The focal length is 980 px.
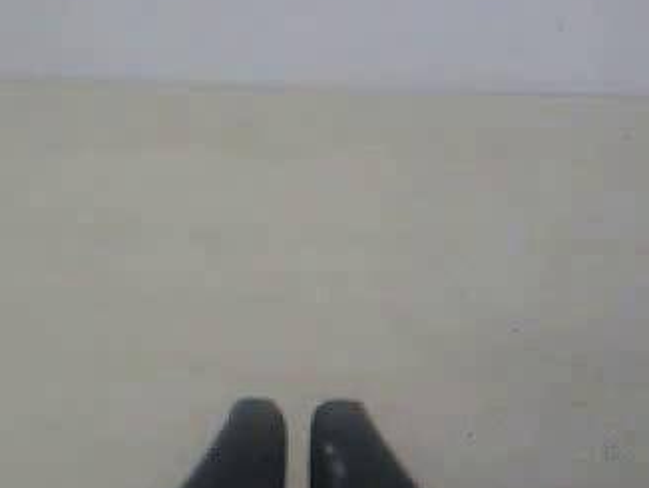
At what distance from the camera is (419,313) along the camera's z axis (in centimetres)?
43.6

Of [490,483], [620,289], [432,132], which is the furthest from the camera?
[432,132]

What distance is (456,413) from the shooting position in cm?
38.2

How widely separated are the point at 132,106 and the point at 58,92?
0.052 meters

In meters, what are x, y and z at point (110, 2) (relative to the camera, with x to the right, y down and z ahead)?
(-0.130, -0.147, 0.597)

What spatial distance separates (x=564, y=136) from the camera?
23.21 inches

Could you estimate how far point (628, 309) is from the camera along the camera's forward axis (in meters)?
0.443

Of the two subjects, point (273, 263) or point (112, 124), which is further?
point (112, 124)

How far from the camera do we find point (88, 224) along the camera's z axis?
49.4 cm

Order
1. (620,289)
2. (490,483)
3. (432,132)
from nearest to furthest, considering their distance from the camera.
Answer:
(490,483), (620,289), (432,132)

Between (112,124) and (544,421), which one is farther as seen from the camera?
(112,124)

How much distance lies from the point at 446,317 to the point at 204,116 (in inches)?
9.37

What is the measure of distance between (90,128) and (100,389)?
23.9 centimetres

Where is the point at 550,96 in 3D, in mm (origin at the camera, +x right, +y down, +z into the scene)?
(146, -95, 637)

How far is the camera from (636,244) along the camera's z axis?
49.0 cm

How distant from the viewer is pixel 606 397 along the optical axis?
39.2 centimetres

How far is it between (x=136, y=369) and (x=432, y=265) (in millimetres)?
152

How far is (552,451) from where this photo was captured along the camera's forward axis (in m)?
0.365

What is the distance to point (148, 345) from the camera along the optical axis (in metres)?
0.413

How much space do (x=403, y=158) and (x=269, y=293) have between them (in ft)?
0.503

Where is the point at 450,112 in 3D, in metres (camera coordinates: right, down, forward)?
(0.079, -0.082, 0.614)

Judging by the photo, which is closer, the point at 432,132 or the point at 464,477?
the point at 464,477
